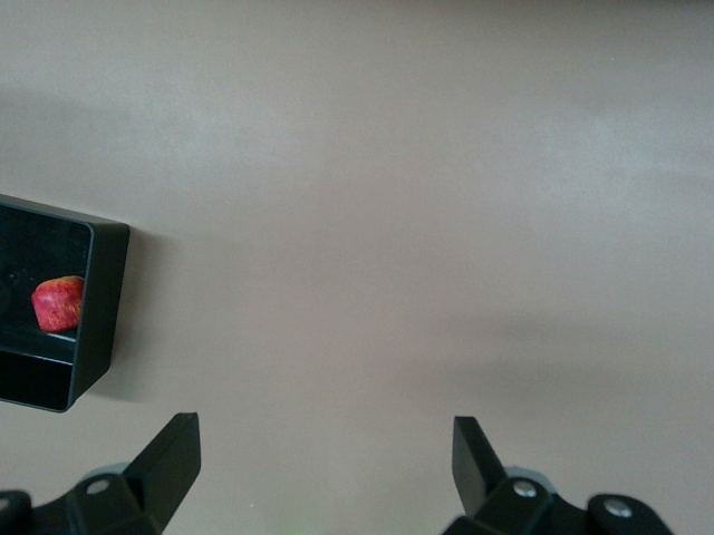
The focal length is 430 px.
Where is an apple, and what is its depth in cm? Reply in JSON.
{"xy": [58, 295], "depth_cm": 53.4}
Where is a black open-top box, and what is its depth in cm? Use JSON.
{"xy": [48, 242], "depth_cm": 58.6}
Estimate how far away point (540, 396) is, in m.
0.634
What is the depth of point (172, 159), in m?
0.579
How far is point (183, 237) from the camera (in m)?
0.595
